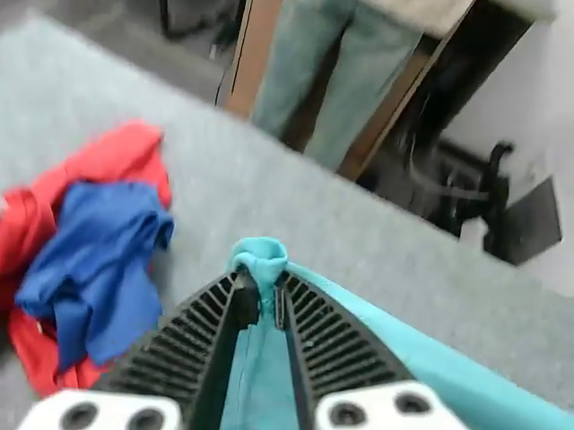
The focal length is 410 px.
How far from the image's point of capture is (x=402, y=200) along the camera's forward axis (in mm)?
1753

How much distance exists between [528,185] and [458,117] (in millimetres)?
395

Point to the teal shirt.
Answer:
(259,260)

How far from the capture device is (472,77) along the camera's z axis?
1.522m

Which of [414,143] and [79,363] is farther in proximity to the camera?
[414,143]

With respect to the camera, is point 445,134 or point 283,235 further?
point 445,134

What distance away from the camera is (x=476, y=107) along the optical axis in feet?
5.405

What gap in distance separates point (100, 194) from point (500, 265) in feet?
1.870

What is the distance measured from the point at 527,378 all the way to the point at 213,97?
4.766 ft

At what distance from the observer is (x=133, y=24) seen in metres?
1.798

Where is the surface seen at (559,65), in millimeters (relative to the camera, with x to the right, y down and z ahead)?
(990, -511, 1429)

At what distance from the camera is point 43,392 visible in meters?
0.337

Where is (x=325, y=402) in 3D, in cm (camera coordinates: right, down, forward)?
(0.9, 3.4, 7.4)

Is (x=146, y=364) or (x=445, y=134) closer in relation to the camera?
(x=146, y=364)

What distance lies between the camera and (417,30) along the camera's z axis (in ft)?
2.691

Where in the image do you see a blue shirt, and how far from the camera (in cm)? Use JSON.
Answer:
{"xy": [89, 269], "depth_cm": 37.4}

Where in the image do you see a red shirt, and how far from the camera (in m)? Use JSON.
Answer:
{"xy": [98, 169], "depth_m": 0.480}

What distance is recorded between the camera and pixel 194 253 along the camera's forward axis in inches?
19.01

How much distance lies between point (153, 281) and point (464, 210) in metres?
1.580

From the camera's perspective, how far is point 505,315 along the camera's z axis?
1.853 feet
